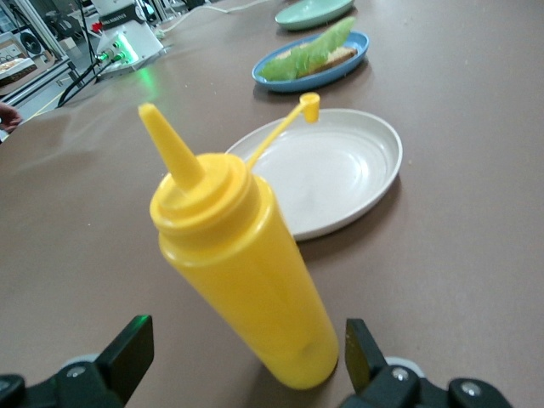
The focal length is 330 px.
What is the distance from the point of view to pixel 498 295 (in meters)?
0.20

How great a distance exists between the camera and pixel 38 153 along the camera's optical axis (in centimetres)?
67.9

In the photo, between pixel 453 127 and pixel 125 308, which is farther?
pixel 453 127

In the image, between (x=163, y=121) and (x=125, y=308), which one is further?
(x=125, y=308)

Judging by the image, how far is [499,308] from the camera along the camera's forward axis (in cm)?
19.6

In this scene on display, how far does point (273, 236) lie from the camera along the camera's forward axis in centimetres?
11.5

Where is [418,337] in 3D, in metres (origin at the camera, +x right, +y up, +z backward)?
(0.087, -0.080, -0.197)

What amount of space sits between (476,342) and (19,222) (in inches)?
22.20

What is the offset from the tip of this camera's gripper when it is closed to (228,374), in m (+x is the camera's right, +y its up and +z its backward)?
(-0.019, -0.052, -0.052)

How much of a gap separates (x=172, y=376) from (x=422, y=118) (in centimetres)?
34.6

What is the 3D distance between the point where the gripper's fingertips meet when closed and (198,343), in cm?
9.7

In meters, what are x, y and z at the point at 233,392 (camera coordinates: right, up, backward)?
(-0.026, -0.118, -0.206)

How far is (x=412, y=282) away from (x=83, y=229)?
376 millimetres

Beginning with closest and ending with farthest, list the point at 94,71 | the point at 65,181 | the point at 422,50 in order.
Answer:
the point at 422,50, the point at 65,181, the point at 94,71

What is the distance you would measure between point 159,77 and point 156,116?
32.63 inches

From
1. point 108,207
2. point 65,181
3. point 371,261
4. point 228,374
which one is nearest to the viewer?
point 228,374

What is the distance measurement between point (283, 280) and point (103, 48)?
3.820 feet

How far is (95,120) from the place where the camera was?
0.72m

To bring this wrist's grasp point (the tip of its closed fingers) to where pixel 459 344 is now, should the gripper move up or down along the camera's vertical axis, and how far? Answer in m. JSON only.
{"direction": "down", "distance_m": 0.021}

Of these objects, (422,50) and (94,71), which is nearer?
(422,50)

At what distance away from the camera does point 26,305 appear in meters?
0.33

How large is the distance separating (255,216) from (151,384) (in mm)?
186

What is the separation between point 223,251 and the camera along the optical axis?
107 mm

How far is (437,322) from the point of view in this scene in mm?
201

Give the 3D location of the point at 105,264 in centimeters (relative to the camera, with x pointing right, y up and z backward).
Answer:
(-17.5, -6.2, -34.0)

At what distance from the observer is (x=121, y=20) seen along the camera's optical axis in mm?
1001

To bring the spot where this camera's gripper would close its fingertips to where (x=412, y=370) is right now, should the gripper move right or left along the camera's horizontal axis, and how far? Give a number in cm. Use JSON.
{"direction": "right", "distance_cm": 5.5}
